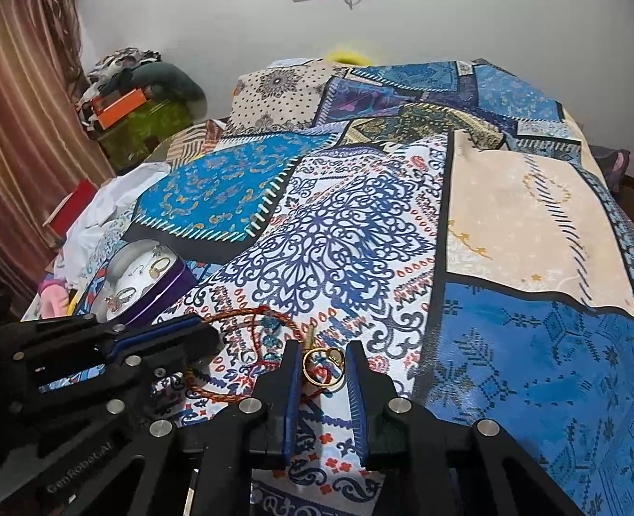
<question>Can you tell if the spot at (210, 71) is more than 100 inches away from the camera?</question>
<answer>No</answer>
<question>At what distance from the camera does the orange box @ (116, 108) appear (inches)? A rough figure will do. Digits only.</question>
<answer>43</answer>
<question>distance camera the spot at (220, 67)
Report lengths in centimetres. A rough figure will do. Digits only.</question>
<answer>132</answer>
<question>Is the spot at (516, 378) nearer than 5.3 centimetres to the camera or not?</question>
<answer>No</answer>
